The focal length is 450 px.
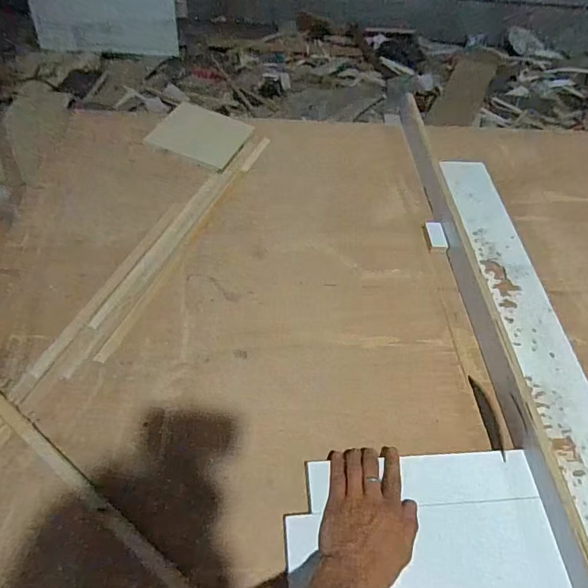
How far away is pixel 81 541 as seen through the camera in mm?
518

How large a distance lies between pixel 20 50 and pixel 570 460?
261.8 cm

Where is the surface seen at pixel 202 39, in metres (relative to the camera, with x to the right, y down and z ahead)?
(-0.496, -1.389, 2.459)

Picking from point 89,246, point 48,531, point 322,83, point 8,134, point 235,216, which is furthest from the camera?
point 322,83

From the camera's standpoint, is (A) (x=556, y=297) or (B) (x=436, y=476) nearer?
(B) (x=436, y=476)

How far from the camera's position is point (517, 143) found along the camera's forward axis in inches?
39.86

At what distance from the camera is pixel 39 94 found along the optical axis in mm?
2105

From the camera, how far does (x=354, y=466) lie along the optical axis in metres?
0.57

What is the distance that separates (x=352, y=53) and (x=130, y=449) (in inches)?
101.07

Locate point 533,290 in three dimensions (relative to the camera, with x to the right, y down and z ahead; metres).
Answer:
(0.407, -0.005, 0.768)

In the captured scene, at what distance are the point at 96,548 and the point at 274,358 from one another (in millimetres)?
316

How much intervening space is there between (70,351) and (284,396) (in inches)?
12.12

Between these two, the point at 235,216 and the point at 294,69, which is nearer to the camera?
the point at 235,216

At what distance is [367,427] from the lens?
0.63 meters

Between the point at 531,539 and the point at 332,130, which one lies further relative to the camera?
the point at 332,130

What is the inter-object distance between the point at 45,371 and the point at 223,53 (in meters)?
2.24

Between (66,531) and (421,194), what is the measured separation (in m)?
0.79

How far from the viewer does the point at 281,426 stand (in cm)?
62.5

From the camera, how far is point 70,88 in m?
2.17

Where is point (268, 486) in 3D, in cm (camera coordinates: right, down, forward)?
(-3.2, 24.5, 58.1)

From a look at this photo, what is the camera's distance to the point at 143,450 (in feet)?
1.92

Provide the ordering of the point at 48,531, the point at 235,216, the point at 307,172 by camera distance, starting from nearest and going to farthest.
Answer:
the point at 48,531, the point at 235,216, the point at 307,172

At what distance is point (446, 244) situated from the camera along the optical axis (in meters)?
0.82
